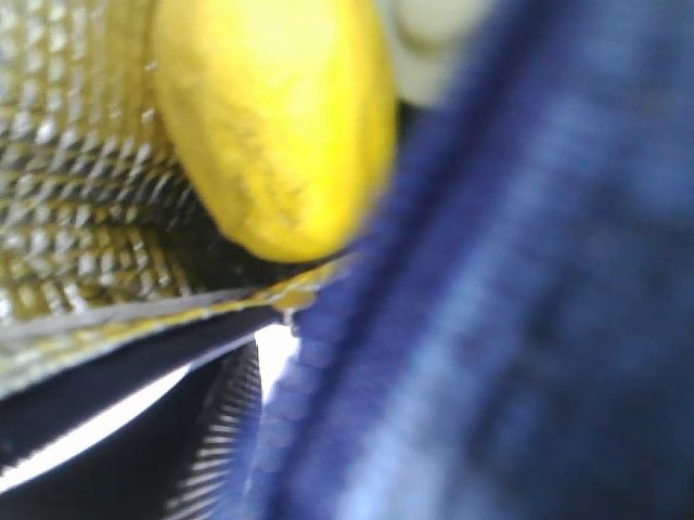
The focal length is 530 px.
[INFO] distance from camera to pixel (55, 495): 60 mm
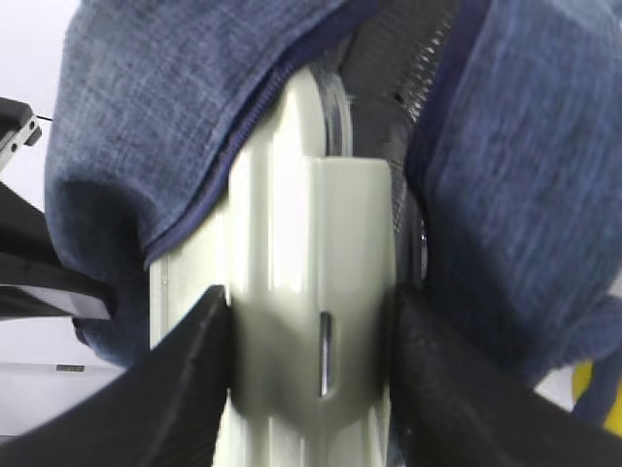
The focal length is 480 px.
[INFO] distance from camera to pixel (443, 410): 73 mm
